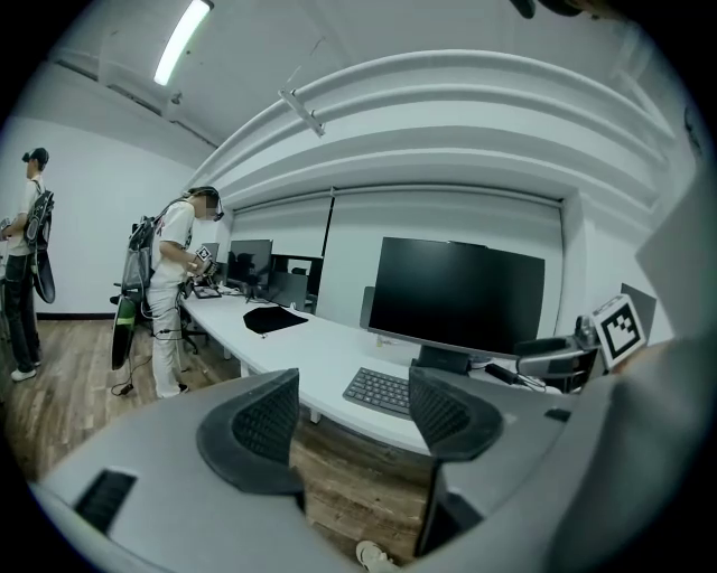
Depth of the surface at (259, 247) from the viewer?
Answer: 1.122 m
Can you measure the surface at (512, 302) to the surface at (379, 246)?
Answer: 0.918 m
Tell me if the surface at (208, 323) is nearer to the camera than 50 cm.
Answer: nope
